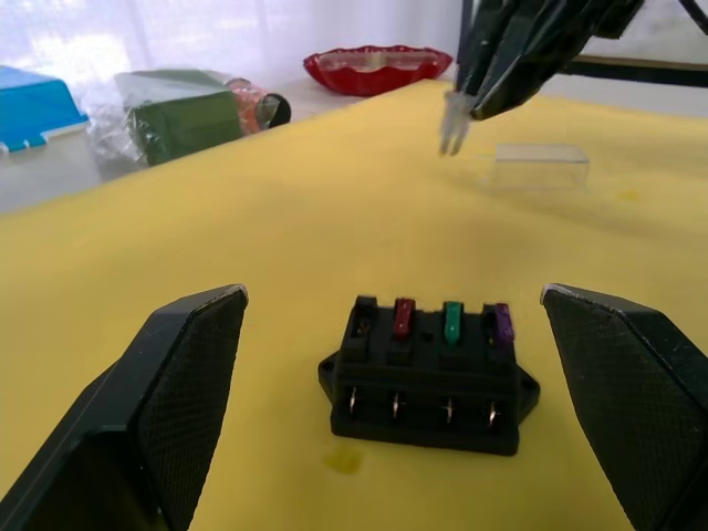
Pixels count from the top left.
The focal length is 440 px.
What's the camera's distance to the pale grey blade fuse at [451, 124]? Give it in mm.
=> 146 millimetres
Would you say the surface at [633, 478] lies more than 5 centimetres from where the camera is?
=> Yes
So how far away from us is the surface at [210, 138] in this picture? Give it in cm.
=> 47.0 centimetres
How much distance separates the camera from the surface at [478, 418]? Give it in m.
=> 0.148 metres
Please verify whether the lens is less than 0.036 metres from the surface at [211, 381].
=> No
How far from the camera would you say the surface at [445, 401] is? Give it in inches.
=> 5.8 inches
